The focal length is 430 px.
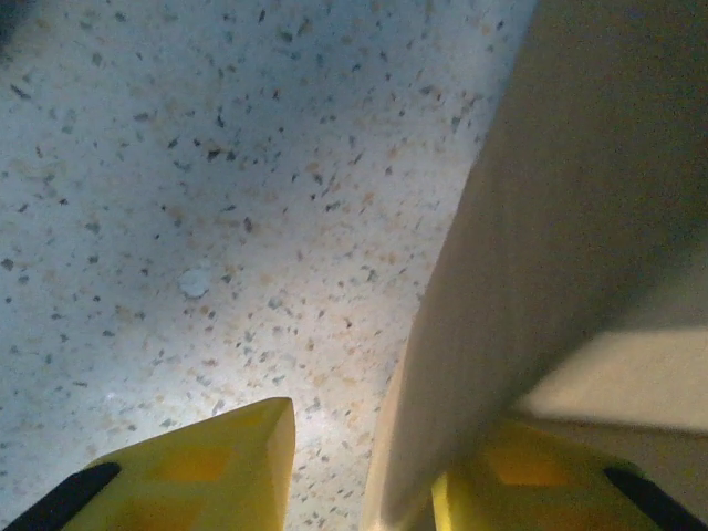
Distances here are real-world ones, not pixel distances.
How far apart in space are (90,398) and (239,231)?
58 millimetres

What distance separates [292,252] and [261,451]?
0.184 ft

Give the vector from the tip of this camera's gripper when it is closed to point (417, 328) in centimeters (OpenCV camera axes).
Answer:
(1.7, -1.6, 3.1)

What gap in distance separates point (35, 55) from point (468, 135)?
0.334ft

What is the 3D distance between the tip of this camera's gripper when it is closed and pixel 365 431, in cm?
4.6

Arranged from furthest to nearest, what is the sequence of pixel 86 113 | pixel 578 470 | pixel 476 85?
1. pixel 476 85
2. pixel 86 113
3. pixel 578 470

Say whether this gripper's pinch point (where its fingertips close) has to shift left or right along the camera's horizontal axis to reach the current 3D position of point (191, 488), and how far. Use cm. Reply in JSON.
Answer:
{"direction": "left", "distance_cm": 2.3}

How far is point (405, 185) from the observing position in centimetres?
11.7

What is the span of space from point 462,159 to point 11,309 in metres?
0.12

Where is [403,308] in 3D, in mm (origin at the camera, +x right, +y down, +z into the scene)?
(14, 13, 127)

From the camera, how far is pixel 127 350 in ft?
0.36

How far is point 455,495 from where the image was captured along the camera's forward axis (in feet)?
0.22

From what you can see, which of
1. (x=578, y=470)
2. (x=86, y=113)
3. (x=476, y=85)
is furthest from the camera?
(x=476, y=85)

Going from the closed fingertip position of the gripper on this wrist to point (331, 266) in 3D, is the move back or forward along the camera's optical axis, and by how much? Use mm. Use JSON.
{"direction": "forward", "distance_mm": 24}

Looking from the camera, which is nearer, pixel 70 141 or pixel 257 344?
pixel 70 141

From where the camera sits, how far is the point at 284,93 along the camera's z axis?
10.3 centimetres

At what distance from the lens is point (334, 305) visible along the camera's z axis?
121mm

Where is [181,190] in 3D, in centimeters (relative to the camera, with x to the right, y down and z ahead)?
(-4.1, -1.8, 10.2)

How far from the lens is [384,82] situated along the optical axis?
108 mm

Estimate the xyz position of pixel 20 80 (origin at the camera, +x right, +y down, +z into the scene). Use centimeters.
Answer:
(-6.9, -3.8, 8.8)

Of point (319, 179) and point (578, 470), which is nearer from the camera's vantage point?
point (578, 470)

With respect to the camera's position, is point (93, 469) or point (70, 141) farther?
point (70, 141)

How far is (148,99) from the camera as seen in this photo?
0.312 ft

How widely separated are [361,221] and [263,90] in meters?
0.04

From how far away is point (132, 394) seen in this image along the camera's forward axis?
112 millimetres

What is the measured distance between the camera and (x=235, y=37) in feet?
0.32

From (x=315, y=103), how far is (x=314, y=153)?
1.2 cm
